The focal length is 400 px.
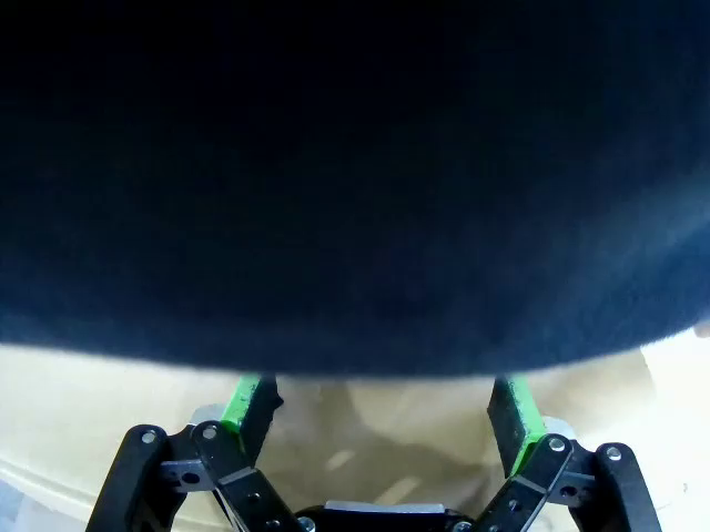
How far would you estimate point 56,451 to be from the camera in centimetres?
20.8

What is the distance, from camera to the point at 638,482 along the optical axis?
6.8 cm
